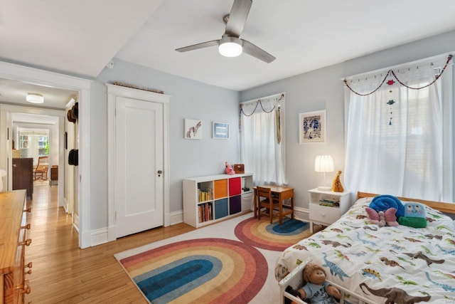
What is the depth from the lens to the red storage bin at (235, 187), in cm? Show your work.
Edges: (234, 177), (234, 195)
Physical size parallel to the image plane ~ 35.5 cm
Apparent size = 195 - 177 = 18 px
Focal length ~ 210 px
Distance from the camera = focal length * physical size / apparent size = 210 * 35.5 / 18 = 414.2 cm
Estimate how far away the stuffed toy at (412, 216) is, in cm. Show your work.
Edges: (398, 218), (426, 218)
Physical size parallel to the image plane ~ 29.6 cm
Apparent size = 426 - 398 = 28 px
Distance from the camera = focal length * physical size / apparent size = 210 * 29.6 / 28 = 222.0 cm
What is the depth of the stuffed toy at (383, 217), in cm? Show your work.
Edges: (365, 208), (398, 225)
Physical size parallel to the image plane ~ 39.3 cm
Apparent size = sqrt((398 - 365)**2 + (225 - 208)**2) = 37 px
Distance from the camera = focal length * physical size / apparent size = 210 * 39.3 / 37 = 223.1 cm
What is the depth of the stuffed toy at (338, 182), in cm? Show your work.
Edges: (338, 170), (340, 192)
Physical size parallel to the image plane ~ 32.8 cm
Apparent size = sqrt((340 - 338)**2 + (192 - 170)**2) = 22 px
Distance from the camera = focal length * physical size / apparent size = 210 * 32.8 / 22 = 313.1 cm
